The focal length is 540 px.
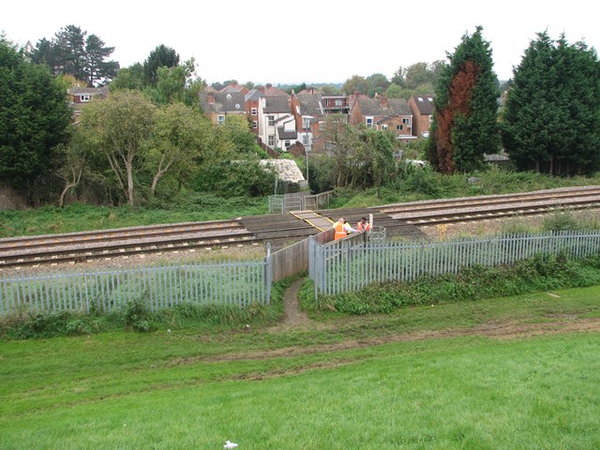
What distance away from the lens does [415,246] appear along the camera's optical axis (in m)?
15.0

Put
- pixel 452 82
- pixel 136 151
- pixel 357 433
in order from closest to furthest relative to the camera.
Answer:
pixel 357 433
pixel 136 151
pixel 452 82

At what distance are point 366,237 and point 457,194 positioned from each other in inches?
674

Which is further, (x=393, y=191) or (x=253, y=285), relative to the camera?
(x=393, y=191)

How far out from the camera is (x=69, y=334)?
1220 cm

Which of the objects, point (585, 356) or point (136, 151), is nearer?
point (585, 356)

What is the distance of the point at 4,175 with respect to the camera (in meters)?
30.4

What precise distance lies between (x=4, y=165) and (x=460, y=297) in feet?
85.1

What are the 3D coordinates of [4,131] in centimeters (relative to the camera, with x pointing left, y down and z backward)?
(1595, -503, -2912)

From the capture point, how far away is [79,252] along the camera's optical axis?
18.5 metres

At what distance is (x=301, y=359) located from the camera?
11.0 meters

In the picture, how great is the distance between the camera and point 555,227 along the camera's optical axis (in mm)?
17859

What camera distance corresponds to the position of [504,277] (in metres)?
15.5

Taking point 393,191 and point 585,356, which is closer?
point 585,356

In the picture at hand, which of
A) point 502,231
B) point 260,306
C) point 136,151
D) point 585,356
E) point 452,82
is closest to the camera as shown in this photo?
point 585,356

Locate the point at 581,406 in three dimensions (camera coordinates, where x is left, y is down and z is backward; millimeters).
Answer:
(-3790, 2441, -7266)

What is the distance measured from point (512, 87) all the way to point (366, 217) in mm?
21580

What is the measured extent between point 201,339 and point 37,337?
367 centimetres

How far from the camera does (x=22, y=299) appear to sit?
41.7 ft

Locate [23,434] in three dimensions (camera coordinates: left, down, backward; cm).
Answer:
(370, 281, -725)

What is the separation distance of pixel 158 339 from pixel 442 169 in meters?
32.2

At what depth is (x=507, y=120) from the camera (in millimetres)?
38844

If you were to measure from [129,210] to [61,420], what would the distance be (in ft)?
78.1
